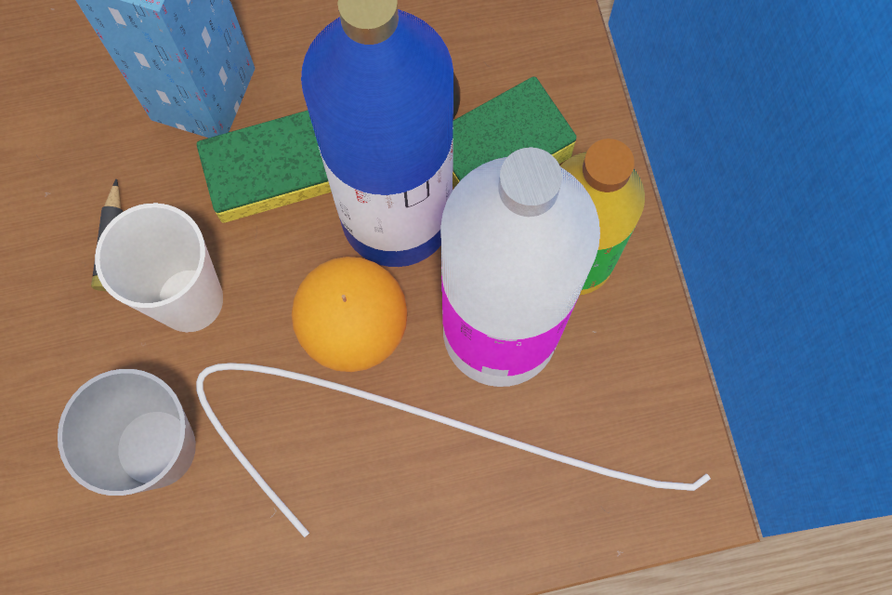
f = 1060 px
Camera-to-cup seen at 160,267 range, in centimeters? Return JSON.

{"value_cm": 79.7}

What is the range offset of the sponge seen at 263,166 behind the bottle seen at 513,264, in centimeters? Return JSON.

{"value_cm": 26.3}

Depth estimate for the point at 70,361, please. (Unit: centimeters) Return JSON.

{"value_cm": 80.6}

